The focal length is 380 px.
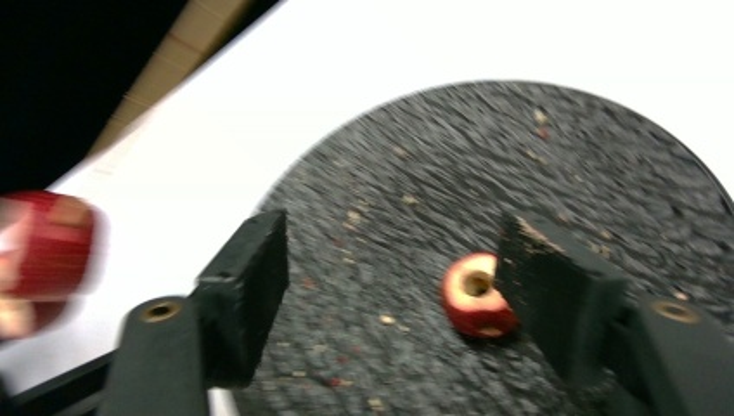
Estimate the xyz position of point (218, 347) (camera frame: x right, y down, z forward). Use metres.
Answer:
(-0.028, 0.026, 0.071)

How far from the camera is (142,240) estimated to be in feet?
0.962

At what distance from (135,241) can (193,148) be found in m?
0.099

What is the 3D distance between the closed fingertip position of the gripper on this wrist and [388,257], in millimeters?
71

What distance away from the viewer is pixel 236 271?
0.071 meters

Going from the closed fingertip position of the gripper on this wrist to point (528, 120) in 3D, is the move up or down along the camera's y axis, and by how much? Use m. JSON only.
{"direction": "up", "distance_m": 0.050}

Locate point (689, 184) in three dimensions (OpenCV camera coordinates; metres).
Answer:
(0.116, -0.008, 0.134)

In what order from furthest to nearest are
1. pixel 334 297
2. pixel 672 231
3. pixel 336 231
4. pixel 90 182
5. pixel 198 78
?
pixel 198 78
pixel 90 182
pixel 336 231
pixel 334 297
pixel 672 231

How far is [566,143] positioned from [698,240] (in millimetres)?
65

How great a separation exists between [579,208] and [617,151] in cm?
2.9

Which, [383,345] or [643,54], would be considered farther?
[643,54]

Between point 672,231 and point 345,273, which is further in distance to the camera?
point 345,273

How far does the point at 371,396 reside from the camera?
143mm

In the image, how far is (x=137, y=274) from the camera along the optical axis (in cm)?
26.9

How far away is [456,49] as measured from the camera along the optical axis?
0.919ft

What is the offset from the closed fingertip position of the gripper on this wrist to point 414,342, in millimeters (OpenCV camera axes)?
(11, 48, 39)

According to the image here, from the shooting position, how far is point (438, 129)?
210 millimetres

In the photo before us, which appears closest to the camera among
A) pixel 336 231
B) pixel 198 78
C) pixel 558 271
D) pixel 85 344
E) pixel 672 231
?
pixel 558 271

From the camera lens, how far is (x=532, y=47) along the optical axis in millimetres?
247

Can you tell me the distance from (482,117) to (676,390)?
0.170 meters

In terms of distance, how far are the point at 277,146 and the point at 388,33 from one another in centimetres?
14.5

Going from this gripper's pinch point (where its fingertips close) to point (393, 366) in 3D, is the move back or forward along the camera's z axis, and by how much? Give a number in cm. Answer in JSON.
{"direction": "forward", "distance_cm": 3.6}

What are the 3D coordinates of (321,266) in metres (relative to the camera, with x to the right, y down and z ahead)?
(-0.023, 0.030, 0.192)

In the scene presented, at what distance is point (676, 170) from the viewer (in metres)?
0.138

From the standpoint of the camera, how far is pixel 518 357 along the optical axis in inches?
5.20

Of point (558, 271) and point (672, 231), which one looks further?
point (672, 231)

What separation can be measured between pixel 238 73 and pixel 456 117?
28.8cm
